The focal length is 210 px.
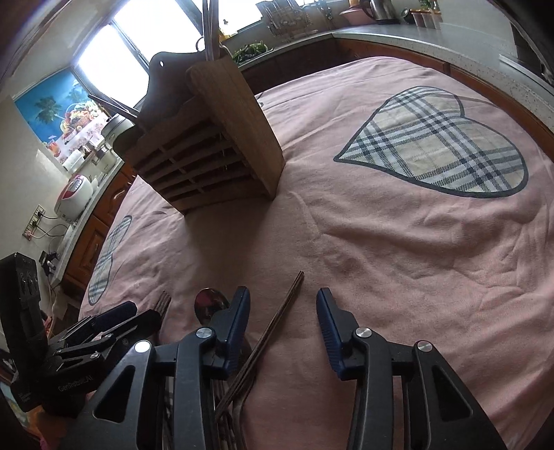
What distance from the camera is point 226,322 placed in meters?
0.087

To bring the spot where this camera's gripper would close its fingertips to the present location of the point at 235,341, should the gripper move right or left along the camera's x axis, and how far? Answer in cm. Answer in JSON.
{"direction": "left", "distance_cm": 2.0}

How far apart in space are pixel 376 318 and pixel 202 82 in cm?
18.6

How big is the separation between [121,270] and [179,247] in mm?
148

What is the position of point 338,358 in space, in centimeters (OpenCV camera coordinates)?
(2.2, 4.7, 7.2)

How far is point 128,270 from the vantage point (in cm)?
25.2

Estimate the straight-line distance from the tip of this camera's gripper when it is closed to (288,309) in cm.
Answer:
1.0

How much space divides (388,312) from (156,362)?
114mm

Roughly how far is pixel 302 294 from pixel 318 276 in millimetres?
16

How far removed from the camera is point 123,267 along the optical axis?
26.8cm

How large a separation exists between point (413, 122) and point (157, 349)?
272 millimetres

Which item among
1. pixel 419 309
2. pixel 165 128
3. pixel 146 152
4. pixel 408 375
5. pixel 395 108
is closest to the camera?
pixel 408 375

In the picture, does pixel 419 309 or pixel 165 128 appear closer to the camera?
pixel 419 309

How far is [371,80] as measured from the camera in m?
0.264

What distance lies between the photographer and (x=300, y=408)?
9.1 centimetres

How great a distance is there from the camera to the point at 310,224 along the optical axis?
0.531 ft

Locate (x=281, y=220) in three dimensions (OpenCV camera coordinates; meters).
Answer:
(0.000, -0.015, 0.178)

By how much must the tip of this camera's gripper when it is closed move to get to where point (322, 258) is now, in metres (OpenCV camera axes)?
(0.027, -0.022, 0.011)

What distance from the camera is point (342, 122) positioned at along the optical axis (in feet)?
0.728

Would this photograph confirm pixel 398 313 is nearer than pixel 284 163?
Yes

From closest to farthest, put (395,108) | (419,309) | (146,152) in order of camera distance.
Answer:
(419,309), (146,152), (395,108)

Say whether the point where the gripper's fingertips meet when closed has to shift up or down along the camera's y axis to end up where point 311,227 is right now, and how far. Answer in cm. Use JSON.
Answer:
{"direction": "up", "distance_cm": 4.4}

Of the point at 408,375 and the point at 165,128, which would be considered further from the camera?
the point at 165,128

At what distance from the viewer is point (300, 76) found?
96.0 centimetres

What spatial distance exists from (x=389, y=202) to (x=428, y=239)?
1.65 inches

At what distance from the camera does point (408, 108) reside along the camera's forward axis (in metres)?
0.183

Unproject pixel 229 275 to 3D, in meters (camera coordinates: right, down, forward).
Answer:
(-0.042, 0.030, 0.168)
